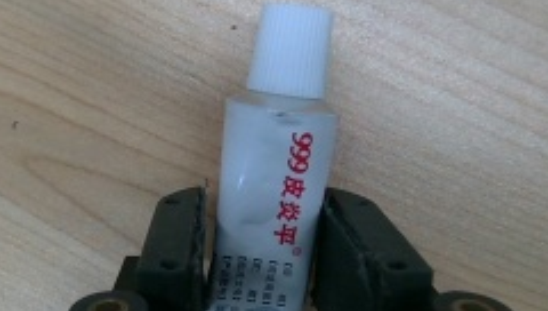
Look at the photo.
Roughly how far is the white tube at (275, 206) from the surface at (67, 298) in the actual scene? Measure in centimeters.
~6.5cm
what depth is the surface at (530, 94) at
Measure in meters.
~0.112m
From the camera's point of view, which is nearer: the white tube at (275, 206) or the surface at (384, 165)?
The white tube at (275, 206)
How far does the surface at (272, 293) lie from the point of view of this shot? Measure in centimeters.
~8.3cm
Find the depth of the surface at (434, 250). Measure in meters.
~0.115m
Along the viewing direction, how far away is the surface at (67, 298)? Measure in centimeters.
~11.4cm
